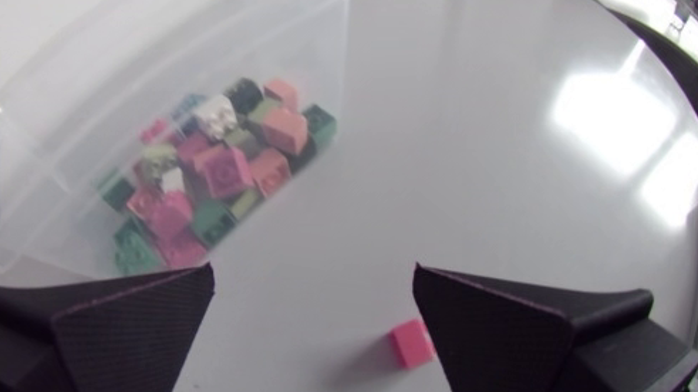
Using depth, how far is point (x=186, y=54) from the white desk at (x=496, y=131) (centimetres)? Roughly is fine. Close to 30cm.
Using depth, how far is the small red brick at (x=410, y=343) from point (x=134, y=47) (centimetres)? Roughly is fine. Close to 58cm.
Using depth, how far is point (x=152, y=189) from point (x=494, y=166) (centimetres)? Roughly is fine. Close to 29cm.
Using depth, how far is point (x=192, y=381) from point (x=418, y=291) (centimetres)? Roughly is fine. Close to 21cm.
